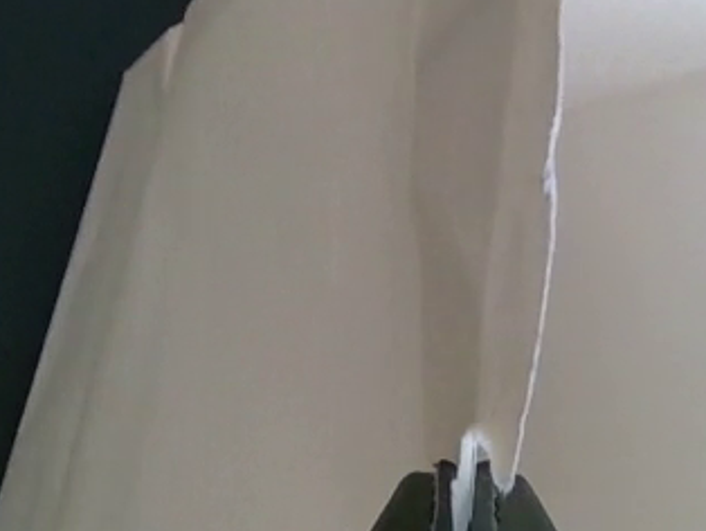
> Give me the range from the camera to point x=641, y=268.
About 199 mm from the camera.
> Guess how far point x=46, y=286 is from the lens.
About 322 mm.
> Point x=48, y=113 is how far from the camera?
I'd say 329 mm.
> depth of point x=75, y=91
It's roughly 333 mm from the lens.
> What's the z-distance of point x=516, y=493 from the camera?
Roughly 84 mm from the viewpoint.
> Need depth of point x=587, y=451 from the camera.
The camera is 191 mm from point x=587, y=451.
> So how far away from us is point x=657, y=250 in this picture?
The camera is 199 mm from point x=657, y=250.
